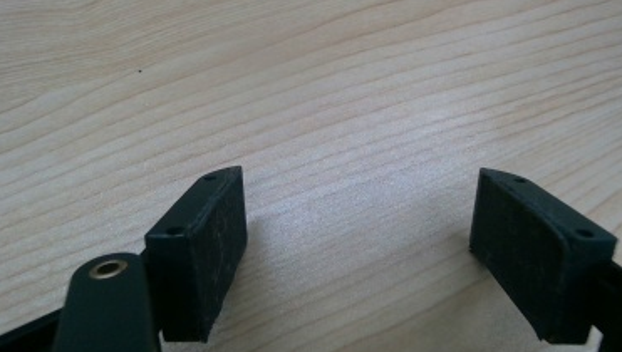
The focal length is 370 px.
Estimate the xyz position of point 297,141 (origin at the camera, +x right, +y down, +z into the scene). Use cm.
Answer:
(-0.4, -1.2, 12.3)

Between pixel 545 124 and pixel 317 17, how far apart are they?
0.099 metres

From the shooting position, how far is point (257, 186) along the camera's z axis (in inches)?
4.55

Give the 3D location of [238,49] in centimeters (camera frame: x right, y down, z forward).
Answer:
(-2.9, -5.1, 14.6)

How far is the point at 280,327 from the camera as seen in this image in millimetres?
95

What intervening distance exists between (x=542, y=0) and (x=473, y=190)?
0.108 metres

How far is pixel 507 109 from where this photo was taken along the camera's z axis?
0.128m

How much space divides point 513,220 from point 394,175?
47 millimetres

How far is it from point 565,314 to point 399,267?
0.046m

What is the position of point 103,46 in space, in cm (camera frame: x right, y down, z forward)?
(-8.4, -5.3, 14.9)

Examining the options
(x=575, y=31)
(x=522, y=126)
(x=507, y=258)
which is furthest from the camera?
(x=575, y=31)

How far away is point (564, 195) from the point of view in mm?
110

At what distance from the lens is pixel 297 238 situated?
0.350 ft

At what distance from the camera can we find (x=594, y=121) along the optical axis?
0.124 metres

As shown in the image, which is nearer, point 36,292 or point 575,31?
point 36,292

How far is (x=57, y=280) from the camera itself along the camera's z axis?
103 mm

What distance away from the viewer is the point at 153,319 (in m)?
0.051

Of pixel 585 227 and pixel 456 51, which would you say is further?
pixel 456 51

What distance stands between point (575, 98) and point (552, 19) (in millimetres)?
45

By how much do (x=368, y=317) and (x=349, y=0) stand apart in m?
0.132

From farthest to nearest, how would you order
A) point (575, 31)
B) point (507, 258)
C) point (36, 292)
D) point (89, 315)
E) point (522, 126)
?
1. point (575, 31)
2. point (522, 126)
3. point (36, 292)
4. point (507, 258)
5. point (89, 315)

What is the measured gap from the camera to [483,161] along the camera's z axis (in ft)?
0.385

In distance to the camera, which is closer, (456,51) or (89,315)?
(89,315)
